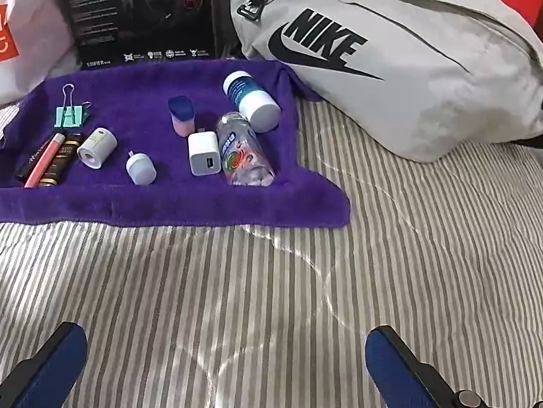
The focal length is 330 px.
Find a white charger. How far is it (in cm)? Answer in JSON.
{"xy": [203, 152], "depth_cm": 27.2}
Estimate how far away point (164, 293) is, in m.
0.235
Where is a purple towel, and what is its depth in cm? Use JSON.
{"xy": [130, 99], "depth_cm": 37.2}
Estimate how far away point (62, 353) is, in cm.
9.0
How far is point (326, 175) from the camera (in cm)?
29.2
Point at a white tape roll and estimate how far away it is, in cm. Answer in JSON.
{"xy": [100, 144], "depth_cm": 29.3}
